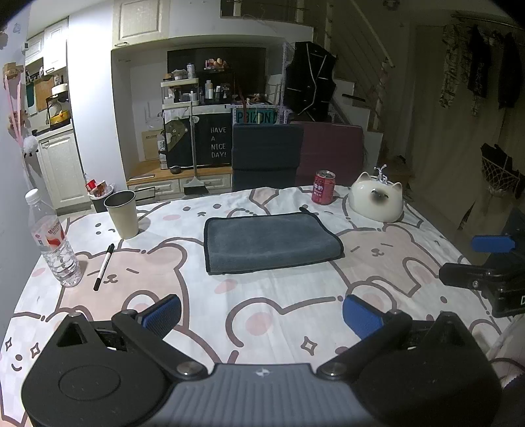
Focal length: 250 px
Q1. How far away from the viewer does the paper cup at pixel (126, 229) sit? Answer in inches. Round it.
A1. 21

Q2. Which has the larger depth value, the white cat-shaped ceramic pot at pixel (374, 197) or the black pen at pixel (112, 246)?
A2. white cat-shaped ceramic pot

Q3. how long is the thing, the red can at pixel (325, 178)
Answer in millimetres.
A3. 104

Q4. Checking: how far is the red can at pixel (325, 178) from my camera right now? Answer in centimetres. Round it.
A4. 67

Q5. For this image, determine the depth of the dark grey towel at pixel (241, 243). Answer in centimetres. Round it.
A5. 54

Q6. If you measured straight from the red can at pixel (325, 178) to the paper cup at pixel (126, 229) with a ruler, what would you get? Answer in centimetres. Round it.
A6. 55

